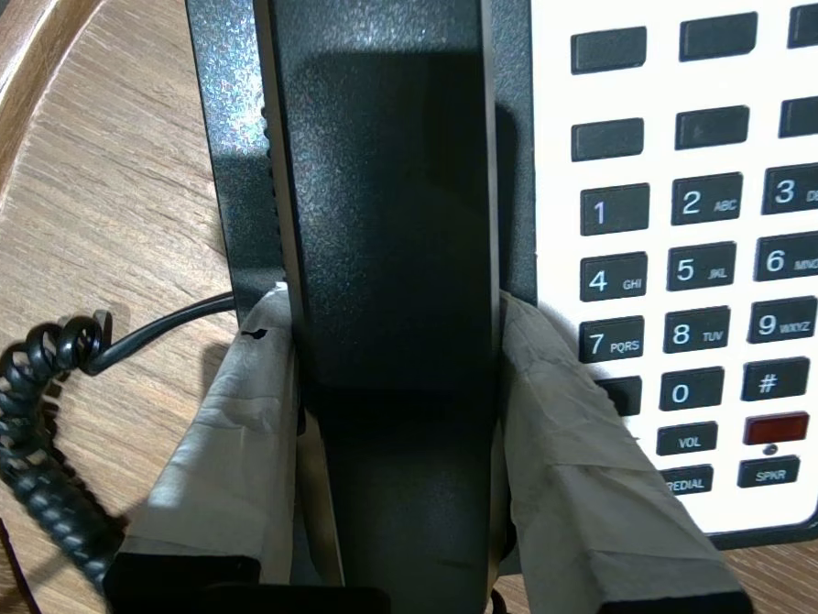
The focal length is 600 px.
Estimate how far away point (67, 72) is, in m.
0.17
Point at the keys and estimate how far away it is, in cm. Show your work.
Pixel: (705, 267)
Opposite edges: (668, 270), (734, 262)
Size in pixels = sqrt((734 - 668)^2 + (270 - 262)^2) = 66 px
True size ≈ 1.5 cm
Distance = focal length * true size / size in pixels = 600 * 1.5 / 66 = 13.6 cm
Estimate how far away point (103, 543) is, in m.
0.19
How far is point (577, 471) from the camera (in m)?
0.07
